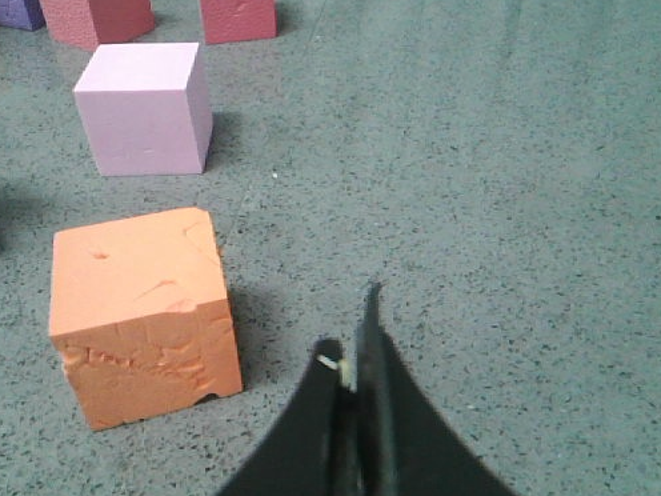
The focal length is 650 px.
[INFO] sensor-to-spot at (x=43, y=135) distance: 44 cm
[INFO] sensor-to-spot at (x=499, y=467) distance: 26 cm
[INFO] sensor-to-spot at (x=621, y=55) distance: 52 cm
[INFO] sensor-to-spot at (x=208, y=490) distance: 26 cm
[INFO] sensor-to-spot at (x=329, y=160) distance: 42 cm
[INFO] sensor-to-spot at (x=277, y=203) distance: 38 cm
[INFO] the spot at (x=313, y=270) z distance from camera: 34 cm
